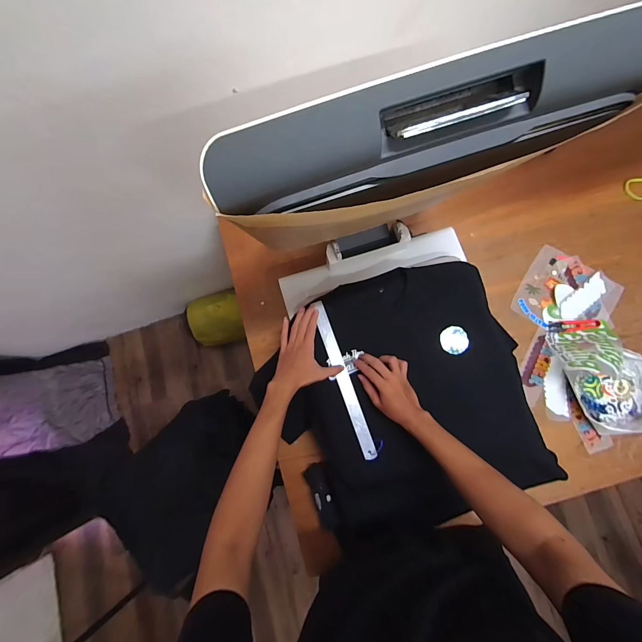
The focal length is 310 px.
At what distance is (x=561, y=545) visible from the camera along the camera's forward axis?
367mm

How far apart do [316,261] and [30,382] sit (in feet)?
5.11

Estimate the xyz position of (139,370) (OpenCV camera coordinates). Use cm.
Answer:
(-89.3, 24.2, 152.2)

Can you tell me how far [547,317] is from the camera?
74.7 centimetres

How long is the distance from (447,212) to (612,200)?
1.333ft

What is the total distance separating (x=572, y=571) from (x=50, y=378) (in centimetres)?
200.8

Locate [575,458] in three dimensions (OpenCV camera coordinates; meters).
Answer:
(0.570, 0.309, 0.694)

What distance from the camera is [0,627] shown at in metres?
1.13

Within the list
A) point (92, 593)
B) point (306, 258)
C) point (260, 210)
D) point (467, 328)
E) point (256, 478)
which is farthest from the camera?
point (92, 593)

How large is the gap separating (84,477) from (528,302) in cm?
199.3

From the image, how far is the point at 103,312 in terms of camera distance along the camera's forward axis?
5.024 ft

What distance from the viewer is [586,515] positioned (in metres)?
1.37

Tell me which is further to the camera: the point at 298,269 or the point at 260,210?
the point at 298,269

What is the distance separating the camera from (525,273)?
0.76 metres

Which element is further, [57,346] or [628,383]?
[57,346]

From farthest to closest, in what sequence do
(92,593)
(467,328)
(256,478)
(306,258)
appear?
(92,593), (306,258), (467,328), (256,478)

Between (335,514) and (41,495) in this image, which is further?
(41,495)

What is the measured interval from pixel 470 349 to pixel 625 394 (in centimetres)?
40.6

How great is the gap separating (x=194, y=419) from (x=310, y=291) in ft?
1.92

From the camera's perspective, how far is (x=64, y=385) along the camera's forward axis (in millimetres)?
1564

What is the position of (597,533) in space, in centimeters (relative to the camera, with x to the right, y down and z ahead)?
(122.6, 94.4, 137.3)

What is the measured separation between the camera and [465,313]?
0.65 meters

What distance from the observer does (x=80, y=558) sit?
53.04 inches
